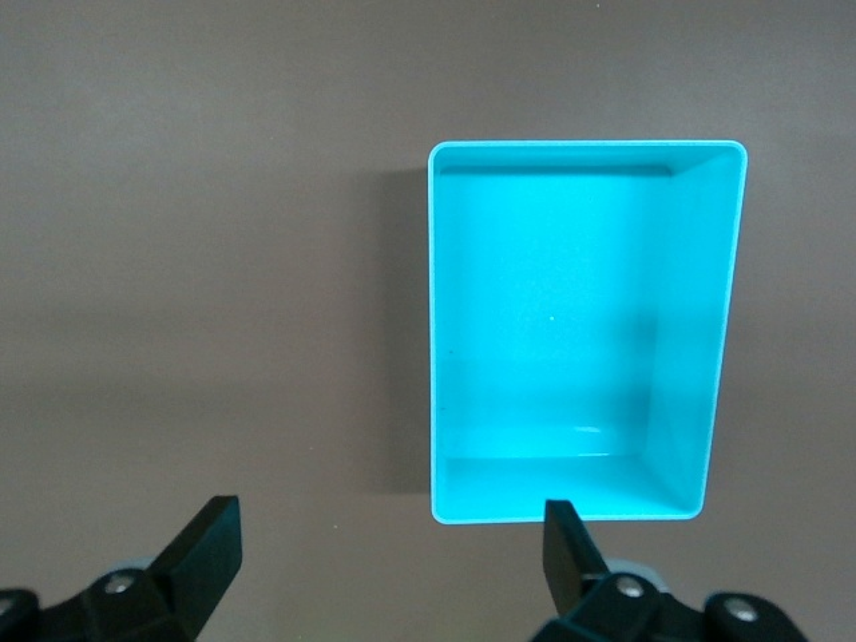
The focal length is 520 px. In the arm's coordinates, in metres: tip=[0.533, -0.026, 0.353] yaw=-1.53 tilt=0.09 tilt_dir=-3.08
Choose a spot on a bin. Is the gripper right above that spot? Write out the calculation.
Bin: pixel (447, 336)
Where the gripper would land: (415, 311)
Error right in the image ≈ 0.031 m
Error up in the image ≈ -0.025 m
Image right, in the arm's axes = (cos(yaw), sin(yaw)) = (cos(-1.53), sin(-1.53)) = (0.041, -0.999)
Image up, in the arm's axes = (-sin(yaw), cos(yaw)) = (0.999, 0.041)
Move = error right × image right + error up × image up = 0.031 × (0.041, -0.999) + (-0.025) × (0.999, 0.041) = (-0.024, -0.032) m
Target = tip + move = (0.533, -0.026) + (-0.024, -0.032) = (0.509, -0.058) m
Distance to move = √((-0.024)² + (-0.032)²) = 0.040 m
Lined up (within 0.02 m)? 0.040 ≥ 0.02, so no
